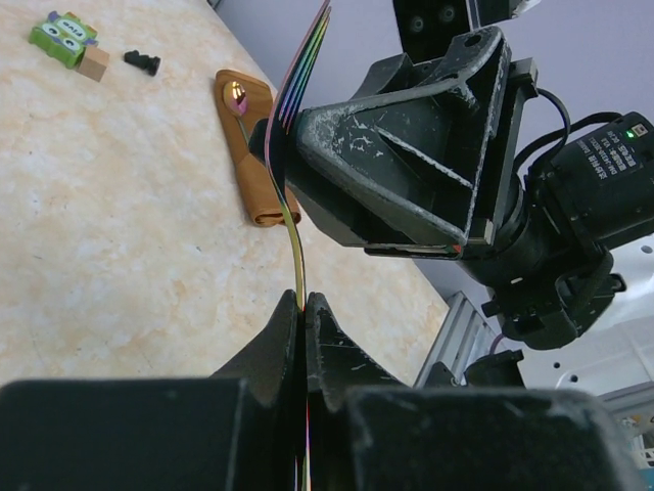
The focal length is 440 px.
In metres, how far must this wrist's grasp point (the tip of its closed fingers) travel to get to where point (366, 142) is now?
0.058

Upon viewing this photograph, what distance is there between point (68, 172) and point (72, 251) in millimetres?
88

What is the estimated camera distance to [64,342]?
332mm

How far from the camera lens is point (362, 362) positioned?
8.8 cm

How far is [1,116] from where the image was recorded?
1.288 feet

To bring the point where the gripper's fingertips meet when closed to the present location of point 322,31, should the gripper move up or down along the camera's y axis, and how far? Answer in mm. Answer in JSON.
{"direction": "up", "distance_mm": 87}

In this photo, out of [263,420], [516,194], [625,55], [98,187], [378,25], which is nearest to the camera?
[263,420]

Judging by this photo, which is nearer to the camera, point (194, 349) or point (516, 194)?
point (516, 194)

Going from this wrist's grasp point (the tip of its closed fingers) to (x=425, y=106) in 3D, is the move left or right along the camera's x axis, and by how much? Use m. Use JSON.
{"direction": "right", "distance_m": 0.047}

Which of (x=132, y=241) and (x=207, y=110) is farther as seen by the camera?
(x=207, y=110)

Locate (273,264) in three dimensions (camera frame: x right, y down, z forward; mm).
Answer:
(-66, 23, 539)

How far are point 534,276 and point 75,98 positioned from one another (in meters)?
0.476

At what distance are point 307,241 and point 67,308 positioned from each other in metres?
0.323

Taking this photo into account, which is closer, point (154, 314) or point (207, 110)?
point (154, 314)

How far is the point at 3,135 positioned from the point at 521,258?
17.24 inches

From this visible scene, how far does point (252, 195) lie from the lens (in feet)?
1.802

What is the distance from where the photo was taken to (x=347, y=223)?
0.184 m

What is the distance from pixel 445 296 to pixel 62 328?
0.675 metres

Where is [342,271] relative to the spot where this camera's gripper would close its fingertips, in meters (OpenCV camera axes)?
(0.029, 0.017, 0.477)

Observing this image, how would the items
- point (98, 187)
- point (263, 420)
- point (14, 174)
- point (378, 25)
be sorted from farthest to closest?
point (378, 25)
point (98, 187)
point (14, 174)
point (263, 420)

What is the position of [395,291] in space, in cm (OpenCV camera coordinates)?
(10.6, 7.1, 69.4)

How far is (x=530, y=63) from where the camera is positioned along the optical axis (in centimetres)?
19.7

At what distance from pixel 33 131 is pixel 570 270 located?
465 millimetres

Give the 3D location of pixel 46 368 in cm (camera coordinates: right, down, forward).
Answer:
(-20.8, 9.1, 31.4)

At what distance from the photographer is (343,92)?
2.606 ft

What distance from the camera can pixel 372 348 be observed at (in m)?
0.582

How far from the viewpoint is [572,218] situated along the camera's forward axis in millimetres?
240
